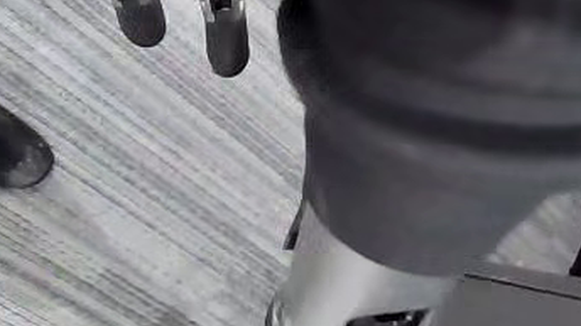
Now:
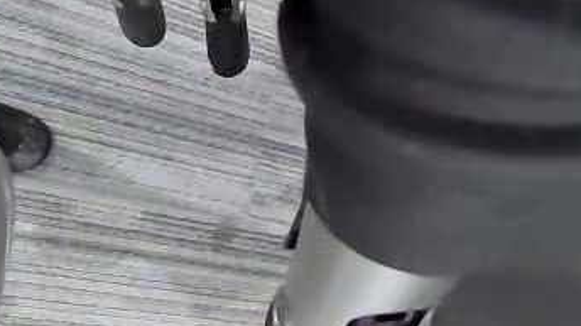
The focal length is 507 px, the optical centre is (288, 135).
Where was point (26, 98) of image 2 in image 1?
[45, 122]
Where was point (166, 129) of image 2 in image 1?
[160, 196]
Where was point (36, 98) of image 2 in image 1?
[54, 125]
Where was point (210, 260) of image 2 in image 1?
out of view
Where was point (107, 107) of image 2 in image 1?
[115, 157]
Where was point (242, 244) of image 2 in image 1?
out of view
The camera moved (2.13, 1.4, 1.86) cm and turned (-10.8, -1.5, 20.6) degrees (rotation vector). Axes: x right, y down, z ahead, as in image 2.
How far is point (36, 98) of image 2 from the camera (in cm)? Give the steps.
Same point in image 1: (54, 125)
Lens distortion: small
With the camera's turn undone = (54, 125) rotated by (10.8, 1.5, -20.6) degrees = (63, 112)
Disparity in x = 63 - 36 = 27 px
Pixels from centre = 63 - 288 = -225 px
Depth = (focal length × move right - pixels from centre × move ahead) / disparity = (507 × 2.13 - (-225) × 1.86) / 27 = (1079.91 - (-418.5)) / 27 = 1498.41 / 27 = 55.5 cm
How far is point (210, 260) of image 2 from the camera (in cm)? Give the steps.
Same point in image 1: out of view, so can't triangulate
Depth ≈ 63.0 cm
